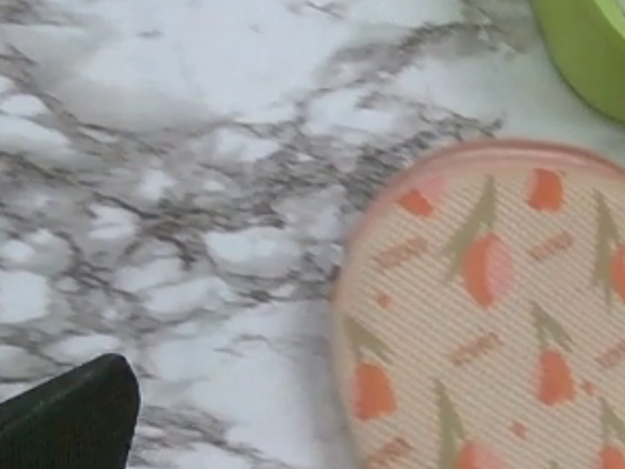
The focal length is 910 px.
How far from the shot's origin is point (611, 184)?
381mm

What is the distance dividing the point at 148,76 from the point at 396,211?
126 mm

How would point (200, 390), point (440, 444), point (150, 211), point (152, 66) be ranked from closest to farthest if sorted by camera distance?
point (440, 444)
point (200, 390)
point (150, 211)
point (152, 66)

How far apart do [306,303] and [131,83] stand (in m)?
0.120

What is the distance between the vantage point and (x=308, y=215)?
0.395 metres

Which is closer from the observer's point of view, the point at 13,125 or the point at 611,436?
the point at 611,436

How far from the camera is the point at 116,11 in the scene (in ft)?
1.363

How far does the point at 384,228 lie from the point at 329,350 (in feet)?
0.183

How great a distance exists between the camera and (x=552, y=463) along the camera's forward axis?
0.342 metres

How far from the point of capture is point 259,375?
36.5 centimetres

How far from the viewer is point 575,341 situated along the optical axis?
0.362m

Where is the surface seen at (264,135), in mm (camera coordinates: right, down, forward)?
(-19, -43, 406)

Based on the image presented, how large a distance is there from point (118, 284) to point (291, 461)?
9.6 cm

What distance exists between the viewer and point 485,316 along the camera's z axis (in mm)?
355

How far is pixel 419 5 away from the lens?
17.67 inches

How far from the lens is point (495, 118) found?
1.417ft

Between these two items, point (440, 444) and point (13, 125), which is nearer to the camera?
point (440, 444)

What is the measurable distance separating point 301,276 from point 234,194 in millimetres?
45

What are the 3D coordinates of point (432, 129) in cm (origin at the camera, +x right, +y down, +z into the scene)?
(5.7, -4.9, 42.3)

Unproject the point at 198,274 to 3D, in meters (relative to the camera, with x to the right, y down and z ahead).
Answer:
(-0.044, 0.016, 0.377)

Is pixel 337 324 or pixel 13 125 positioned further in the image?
pixel 13 125

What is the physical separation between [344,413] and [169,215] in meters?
0.107

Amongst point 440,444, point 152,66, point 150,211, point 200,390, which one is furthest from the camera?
point 152,66
